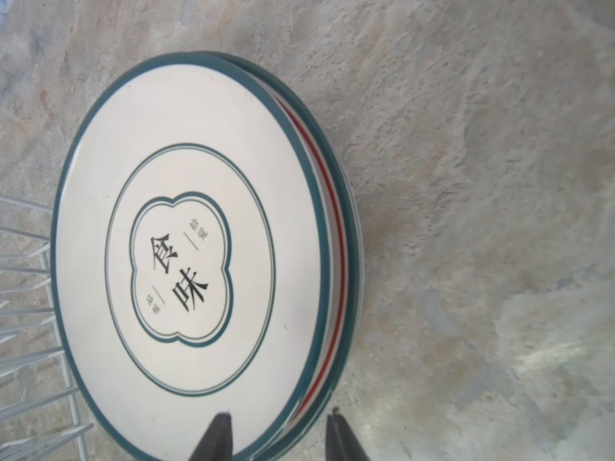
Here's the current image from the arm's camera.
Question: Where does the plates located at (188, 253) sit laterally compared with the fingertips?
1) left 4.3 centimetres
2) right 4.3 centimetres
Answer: 1)

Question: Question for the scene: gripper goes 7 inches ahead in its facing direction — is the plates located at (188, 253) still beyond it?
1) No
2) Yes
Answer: 1)

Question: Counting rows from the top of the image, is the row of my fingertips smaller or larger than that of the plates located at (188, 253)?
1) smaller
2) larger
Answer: 2)

